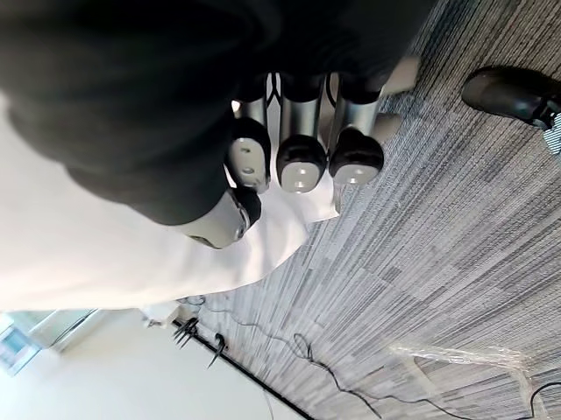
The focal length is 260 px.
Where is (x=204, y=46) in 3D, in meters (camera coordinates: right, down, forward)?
(-0.013, -0.032, 0.049)

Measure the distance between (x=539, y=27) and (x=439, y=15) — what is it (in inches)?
5.85

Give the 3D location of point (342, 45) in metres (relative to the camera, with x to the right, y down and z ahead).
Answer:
(0.017, -0.044, 0.066)

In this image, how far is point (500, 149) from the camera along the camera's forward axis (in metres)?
0.521

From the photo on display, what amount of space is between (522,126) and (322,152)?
0.591m

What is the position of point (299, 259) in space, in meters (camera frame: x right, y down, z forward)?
(0.099, 0.150, 1.009)

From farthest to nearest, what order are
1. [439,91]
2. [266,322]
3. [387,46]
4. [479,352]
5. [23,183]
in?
[266,322] > [479,352] > [439,91] > [23,183] > [387,46]

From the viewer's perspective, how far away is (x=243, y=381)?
237.4 centimetres

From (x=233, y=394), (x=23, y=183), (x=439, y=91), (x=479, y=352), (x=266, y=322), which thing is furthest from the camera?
(x=233, y=394)

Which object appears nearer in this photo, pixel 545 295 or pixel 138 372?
pixel 545 295

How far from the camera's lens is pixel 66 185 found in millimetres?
110

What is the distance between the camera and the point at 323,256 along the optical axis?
93.0 centimetres

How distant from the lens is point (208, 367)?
242.3 cm

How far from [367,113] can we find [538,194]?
25.81 inches

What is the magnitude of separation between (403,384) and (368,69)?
1.401 metres

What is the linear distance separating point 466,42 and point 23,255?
0.641 metres

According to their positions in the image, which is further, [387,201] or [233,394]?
[233,394]

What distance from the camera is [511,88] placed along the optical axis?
0.422 m

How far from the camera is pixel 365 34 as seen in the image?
0.064m

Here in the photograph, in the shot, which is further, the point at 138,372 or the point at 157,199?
the point at 138,372

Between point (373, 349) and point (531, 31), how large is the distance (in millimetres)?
1090

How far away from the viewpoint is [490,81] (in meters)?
0.443

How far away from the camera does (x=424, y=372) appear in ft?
3.310
